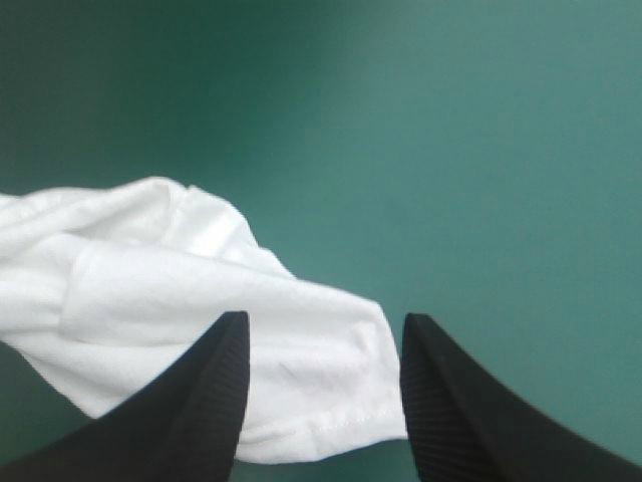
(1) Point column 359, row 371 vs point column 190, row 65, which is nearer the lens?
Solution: Point column 359, row 371
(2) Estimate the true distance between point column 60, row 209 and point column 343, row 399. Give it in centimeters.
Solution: 16.9 centimeters
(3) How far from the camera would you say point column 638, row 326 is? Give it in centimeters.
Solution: 23.7 centimeters
